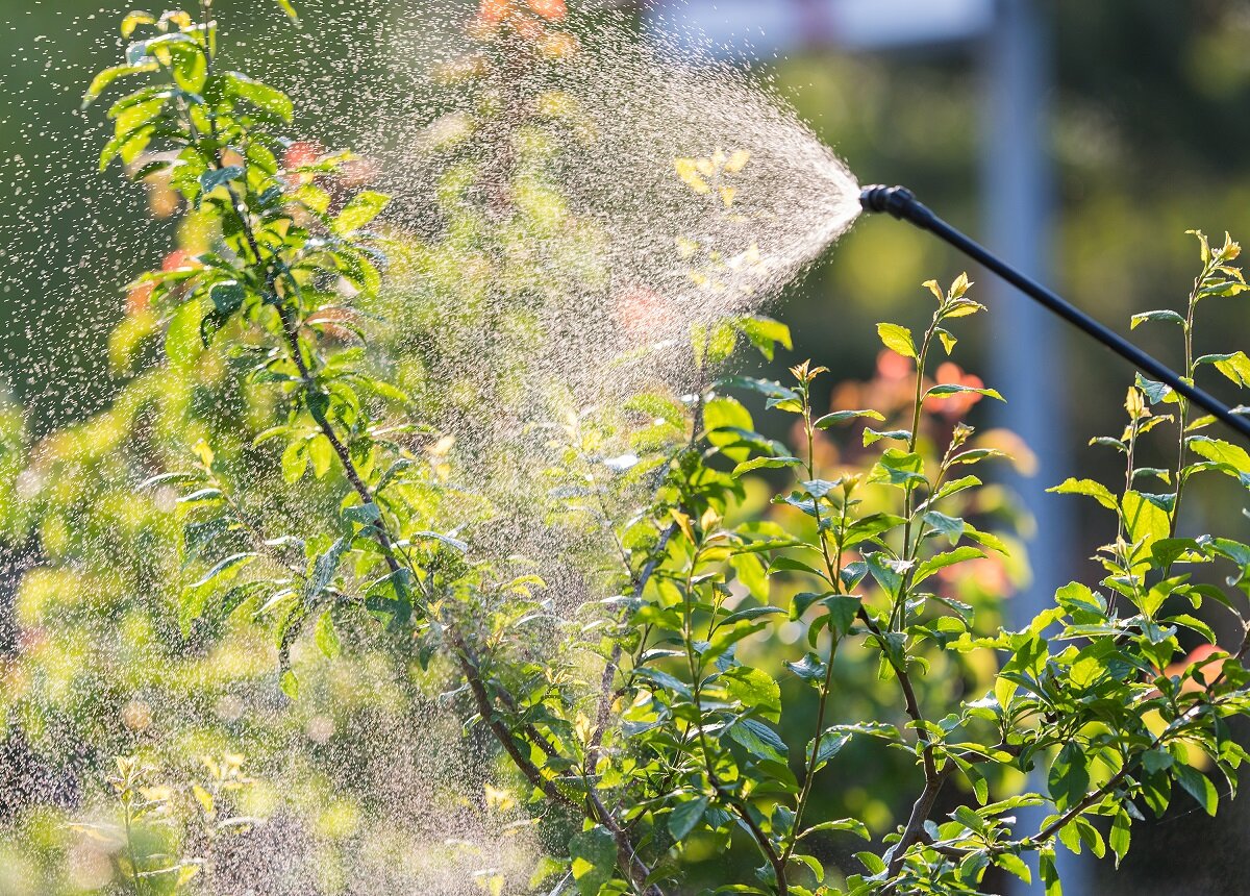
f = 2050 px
I'm about to grab the black hose fitting near 896,204. How wide is it?
~0.02 m
How long is the black hose fitting near 896,204?
~0.05 m
Give me the range from the camera to the green leaf near 114,76.
~1.36 m
